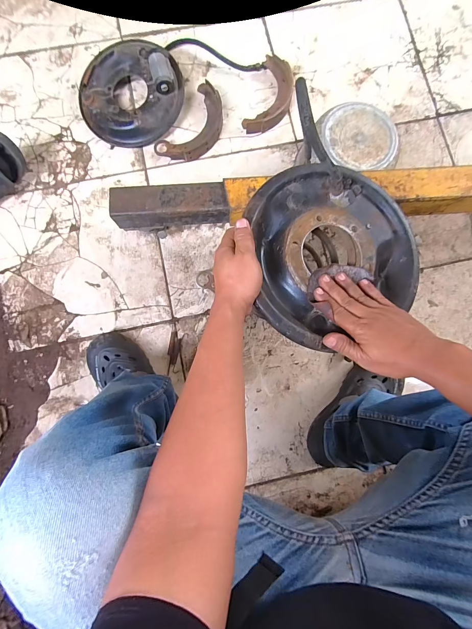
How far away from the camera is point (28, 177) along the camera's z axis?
2.426 feet

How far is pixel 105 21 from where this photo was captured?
0.783m

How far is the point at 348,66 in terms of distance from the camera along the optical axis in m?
0.797

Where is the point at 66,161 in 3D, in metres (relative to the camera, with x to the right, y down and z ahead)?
(-0.436, -0.394, 0.747)

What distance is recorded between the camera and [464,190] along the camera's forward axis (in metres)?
0.578

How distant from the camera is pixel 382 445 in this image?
0.490m

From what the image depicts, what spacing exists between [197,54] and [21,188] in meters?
0.583

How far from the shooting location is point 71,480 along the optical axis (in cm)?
22.4

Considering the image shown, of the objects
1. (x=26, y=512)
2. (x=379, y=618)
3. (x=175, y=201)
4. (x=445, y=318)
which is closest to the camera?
(x=26, y=512)

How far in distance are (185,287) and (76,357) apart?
0.306 metres

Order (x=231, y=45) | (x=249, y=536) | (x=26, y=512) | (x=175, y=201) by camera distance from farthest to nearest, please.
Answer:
(x=231, y=45)
(x=175, y=201)
(x=249, y=536)
(x=26, y=512)

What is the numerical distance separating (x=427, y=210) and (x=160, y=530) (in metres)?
0.723

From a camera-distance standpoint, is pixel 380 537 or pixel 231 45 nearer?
pixel 380 537

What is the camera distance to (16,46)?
77.4cm

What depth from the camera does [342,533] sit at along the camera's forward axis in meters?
0.342

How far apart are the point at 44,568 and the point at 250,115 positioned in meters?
0.931

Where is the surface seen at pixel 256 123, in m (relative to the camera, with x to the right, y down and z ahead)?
(0.053, -0.486, 0.739)

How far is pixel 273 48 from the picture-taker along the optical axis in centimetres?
79.0

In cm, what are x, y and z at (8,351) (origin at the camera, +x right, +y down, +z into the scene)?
(-54.3, 8.9, 69.5)

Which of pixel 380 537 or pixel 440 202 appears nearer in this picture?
pixel 380 537

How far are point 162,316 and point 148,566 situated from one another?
54.5 cm

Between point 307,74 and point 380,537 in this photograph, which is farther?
point 307,74

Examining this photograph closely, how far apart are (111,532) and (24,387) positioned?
0.608m
